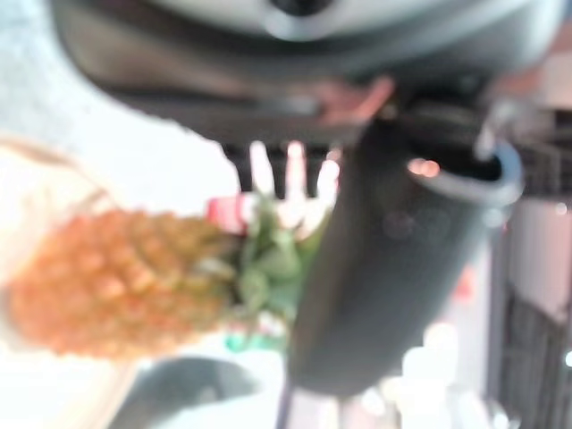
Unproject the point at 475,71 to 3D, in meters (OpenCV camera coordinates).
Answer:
(0.029, -0.026, 0.045)

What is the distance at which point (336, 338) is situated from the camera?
66 mm

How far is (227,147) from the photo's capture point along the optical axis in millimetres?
121

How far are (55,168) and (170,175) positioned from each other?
0.146 meters

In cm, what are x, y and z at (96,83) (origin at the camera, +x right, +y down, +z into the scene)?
(-3.9, -2.8, 5.3)

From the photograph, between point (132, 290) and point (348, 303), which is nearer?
point (348, 303)

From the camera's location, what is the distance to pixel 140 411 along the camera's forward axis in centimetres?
25.2

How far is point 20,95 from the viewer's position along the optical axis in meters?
0.156

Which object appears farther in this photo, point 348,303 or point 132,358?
point 132,358

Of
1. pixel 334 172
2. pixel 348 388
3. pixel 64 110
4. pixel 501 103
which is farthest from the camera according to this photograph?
pixel 64 110

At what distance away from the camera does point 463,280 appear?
0.053 metres

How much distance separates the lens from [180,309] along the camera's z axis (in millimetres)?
143

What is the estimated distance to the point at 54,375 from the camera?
169mm

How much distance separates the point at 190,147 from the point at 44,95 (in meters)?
0.169

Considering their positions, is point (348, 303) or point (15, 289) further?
point (15, 289)

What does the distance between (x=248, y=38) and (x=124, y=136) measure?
26.0 centimetres

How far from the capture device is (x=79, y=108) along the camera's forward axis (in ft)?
0.654

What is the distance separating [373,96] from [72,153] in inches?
8.81

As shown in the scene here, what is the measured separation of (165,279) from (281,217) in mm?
66

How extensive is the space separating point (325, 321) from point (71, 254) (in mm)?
150

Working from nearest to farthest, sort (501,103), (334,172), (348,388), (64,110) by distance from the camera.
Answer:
1. (501,103)
2. (348,388)
3. (334,172)
4. (64,110)

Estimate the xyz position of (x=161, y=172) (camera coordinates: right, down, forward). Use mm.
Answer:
(-152, -60, 302)

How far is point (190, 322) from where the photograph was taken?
147 mm
